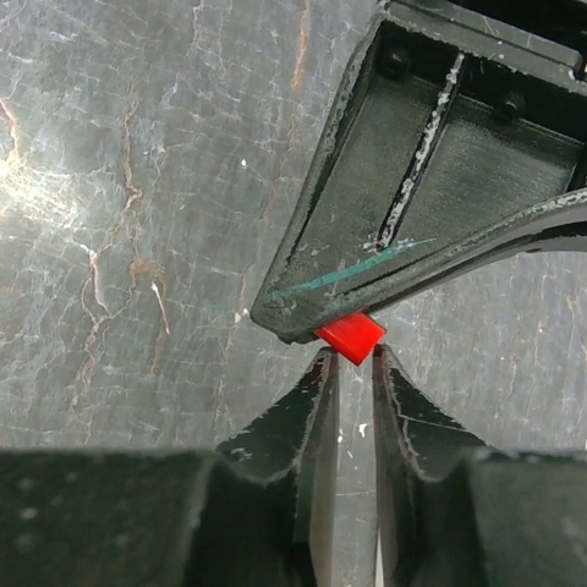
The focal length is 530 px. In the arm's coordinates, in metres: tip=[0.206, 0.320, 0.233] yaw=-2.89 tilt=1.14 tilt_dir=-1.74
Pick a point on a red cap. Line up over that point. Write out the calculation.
Red cap: pixel (351, 333)
Where the gripper would land: (115, 348)
Gap right in the picture ≈ -0.009 m, ignoring height (the point only appears right of the landing spot because of the viewpoint)
Gap up in the picture ≈ 0.005 m
Picture right, in the arm's axes = (cos(yaw), sin(yaw)) = (cos(-2.89), sin(-2.89)) = (-0.969, -0.249)
Picture up, in the arm's axes = (-sin(yaw), cos(yaw)) = (0.249, -0.969)
Move = gap right × picture right + gap up × picture up = -0.009 × (-0.969, -0.249) + 0.005 × (0.249, -0.969) = (0.010, -0.003) m
Goal = tip + move = (0.206, 0.320) + (0.010, -0.003) = (0.216, 0.317) m
Length of the move = √(0.010² + (-0.003)²) = 0.010 m
Lined up before the move (within 0.02 m)? 0.010 < 0.02, so yes
